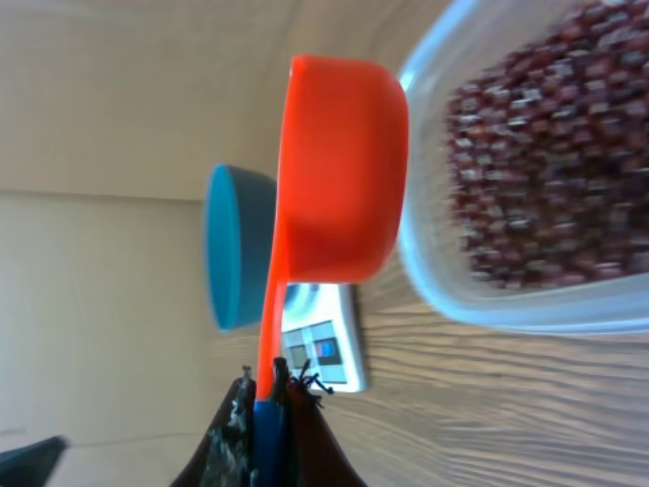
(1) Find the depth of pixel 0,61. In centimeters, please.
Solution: 54.0
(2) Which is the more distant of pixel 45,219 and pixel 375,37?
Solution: pixel 45,219
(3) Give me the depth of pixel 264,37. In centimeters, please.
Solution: 57.4
